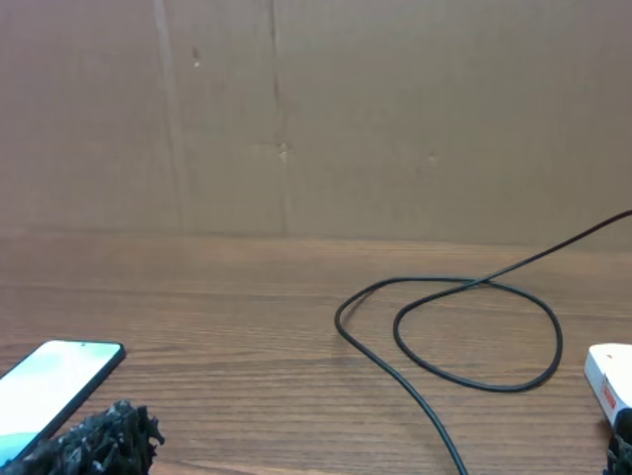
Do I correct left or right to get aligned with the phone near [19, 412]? left
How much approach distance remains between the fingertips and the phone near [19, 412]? 18.5 cm
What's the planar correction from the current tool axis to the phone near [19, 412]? 26.3 cm left, then 16.8 cm down
